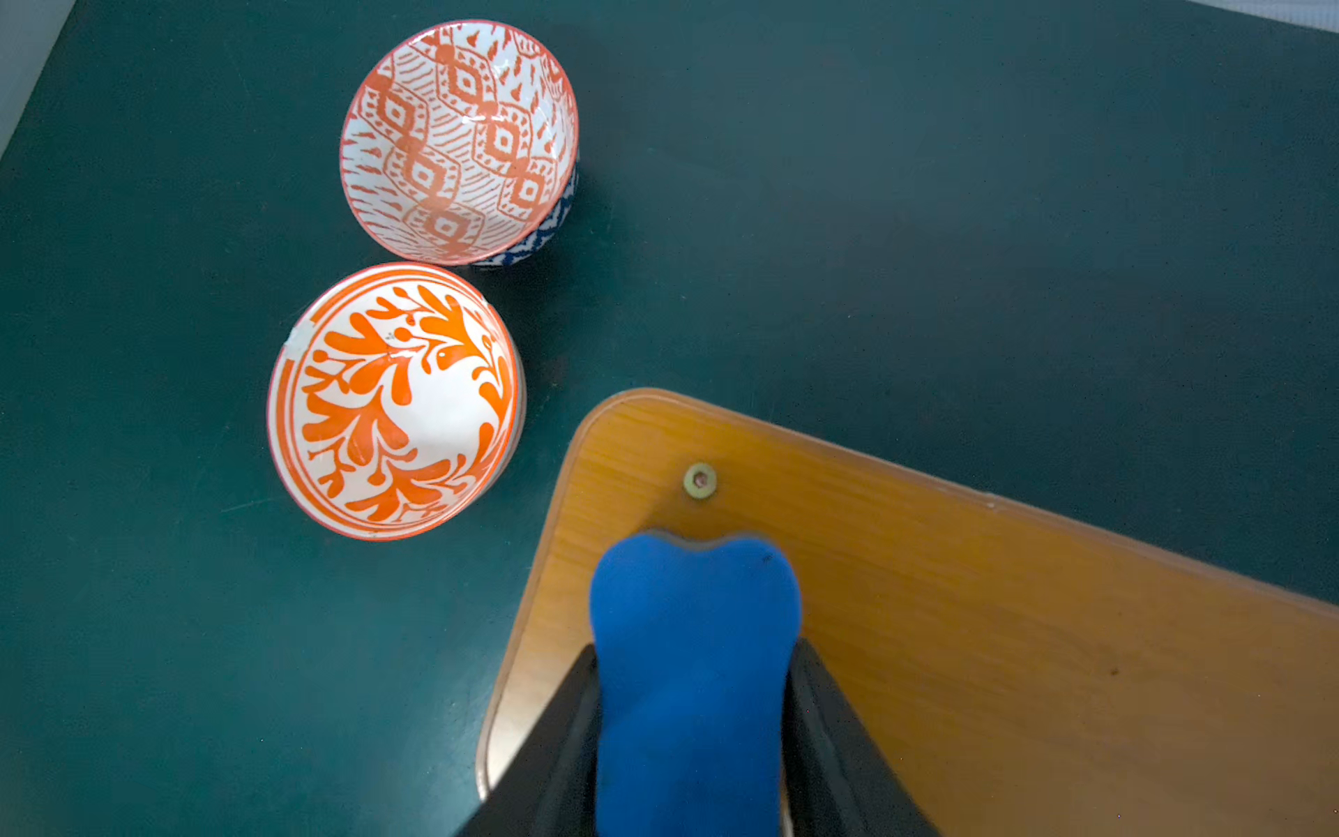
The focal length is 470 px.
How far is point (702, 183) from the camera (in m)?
0.275
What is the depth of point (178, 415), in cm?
28.2
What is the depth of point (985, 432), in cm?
24.2
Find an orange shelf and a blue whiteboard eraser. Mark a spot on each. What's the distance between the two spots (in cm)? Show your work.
Orange shelf: at (1014, 615), depth ≈ 9.8 cm
Blue whiteboard eraser: at (692, 602), depth ≈ 8.3 cm
Gap across the image ≈ 6.8 cm
Depth gap = 9.8 - 8.3 = 1.5 cm
Straight-line distance = √(gap across the image² + depth gap²) = √(6.8² + 1.5²) = 7.0 cm
